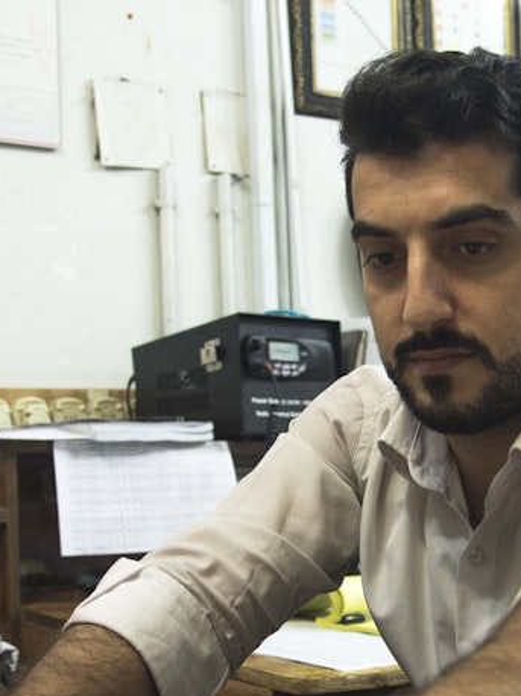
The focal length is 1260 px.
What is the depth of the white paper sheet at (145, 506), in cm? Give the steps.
Opposite edges: (55, 482), (237, 482)
Actual size ≈ 25.0 cm
Size in pixels = 237 - 55 = 182 px
Depth = focal length · actual size / size in pixels = 1260 · 25.0 / 182 = 173.1 cm
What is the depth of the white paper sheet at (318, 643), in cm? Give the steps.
Opposite edges: (262, 642), (397, 667)
Actual size ≈ 16.7 cm
Size in pixels = √((397 - 262)² + (667 - 642)²) = 137 px
Depth = focal length · actual size / size in pixels = 1260 · 16.7 / 137 = 153.6 cm
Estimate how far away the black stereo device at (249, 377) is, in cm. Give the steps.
Opposite edges: (133, 373), (344, 373)
Actual size ≈ 31.8 cm
Size in pixels = 344 - 133 = 211 px
Depth = focal length · actual size / size in pixels = 1260 · 31.8 / 211 = 189.9 cm
